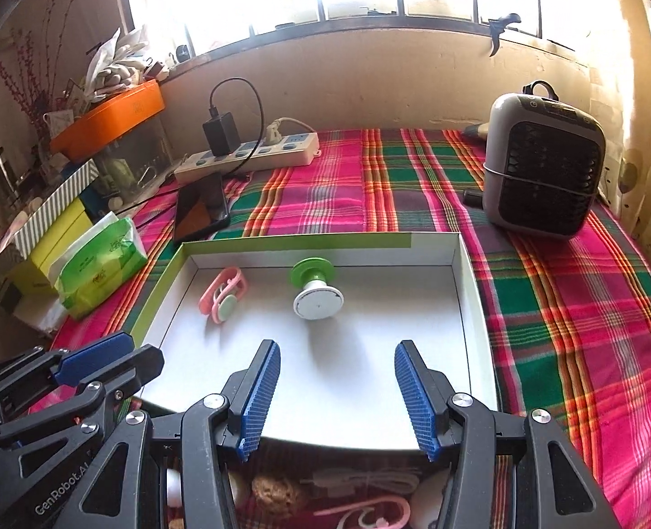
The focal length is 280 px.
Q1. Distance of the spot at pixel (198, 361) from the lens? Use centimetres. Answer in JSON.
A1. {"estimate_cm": 18.8}

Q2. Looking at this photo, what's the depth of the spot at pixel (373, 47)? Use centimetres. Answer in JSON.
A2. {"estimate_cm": 37.7}

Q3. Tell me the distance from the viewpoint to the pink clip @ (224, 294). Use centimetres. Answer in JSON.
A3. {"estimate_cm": 20.7}

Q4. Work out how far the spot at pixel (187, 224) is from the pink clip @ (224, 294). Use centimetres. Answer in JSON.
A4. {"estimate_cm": 15.6}

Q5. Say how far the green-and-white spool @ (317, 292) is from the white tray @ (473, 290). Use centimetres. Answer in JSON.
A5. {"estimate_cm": 10.0}

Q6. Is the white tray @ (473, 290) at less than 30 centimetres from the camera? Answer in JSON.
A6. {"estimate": true}

